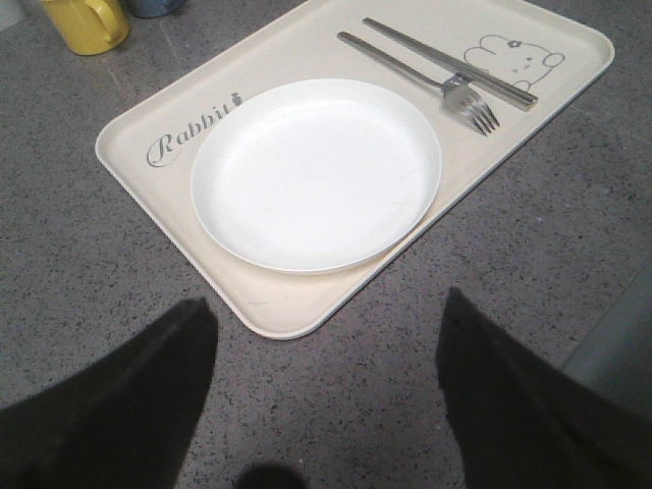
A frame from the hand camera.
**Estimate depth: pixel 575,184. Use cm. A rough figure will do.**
Around 35cm.

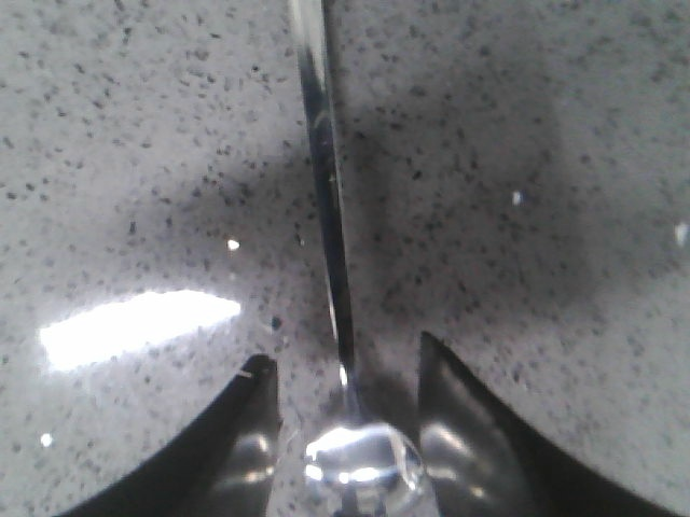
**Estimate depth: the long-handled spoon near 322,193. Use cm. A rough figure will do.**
Around 14cm.

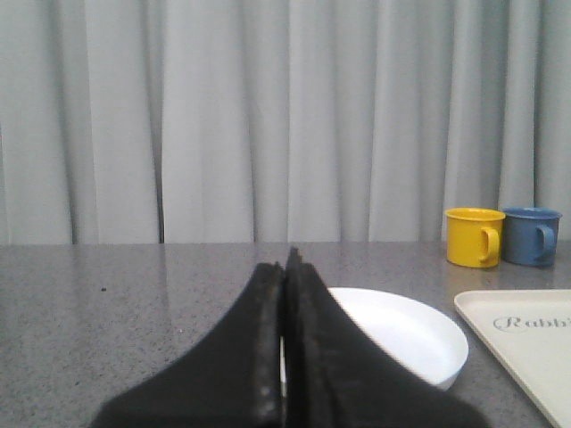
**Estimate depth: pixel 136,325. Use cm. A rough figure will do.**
Around 43cm.

